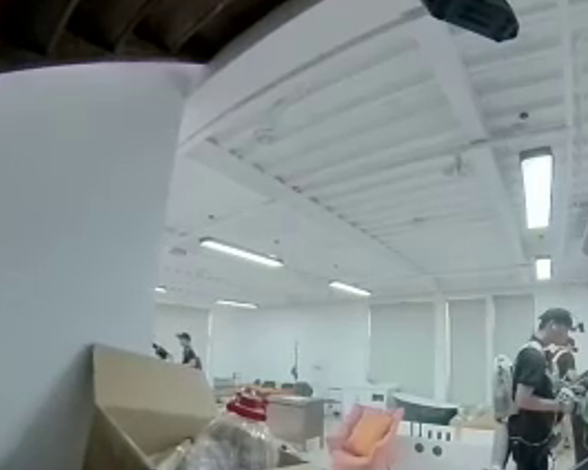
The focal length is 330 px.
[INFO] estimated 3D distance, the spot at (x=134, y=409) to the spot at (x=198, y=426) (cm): 30
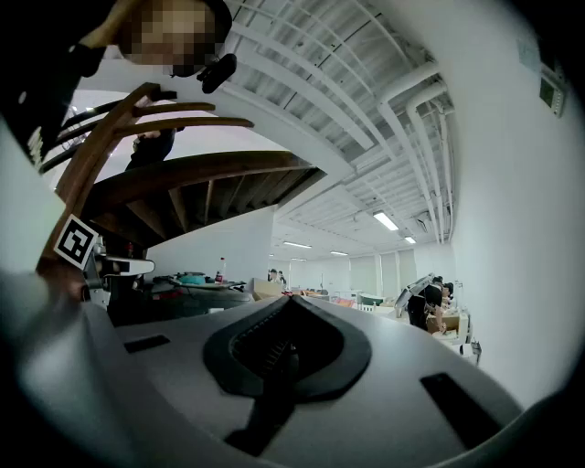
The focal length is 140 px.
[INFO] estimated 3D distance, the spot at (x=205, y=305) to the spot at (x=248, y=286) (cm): 150
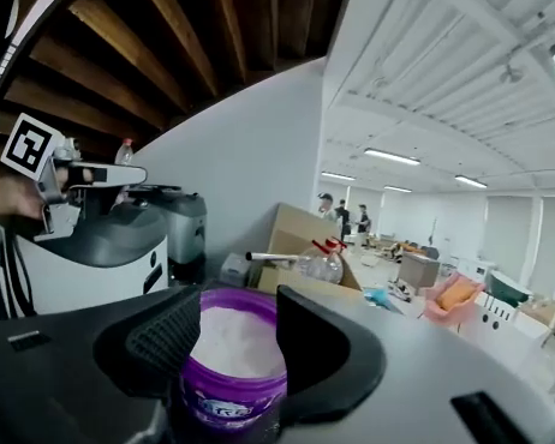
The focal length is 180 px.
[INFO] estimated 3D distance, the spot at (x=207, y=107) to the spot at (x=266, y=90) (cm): 52
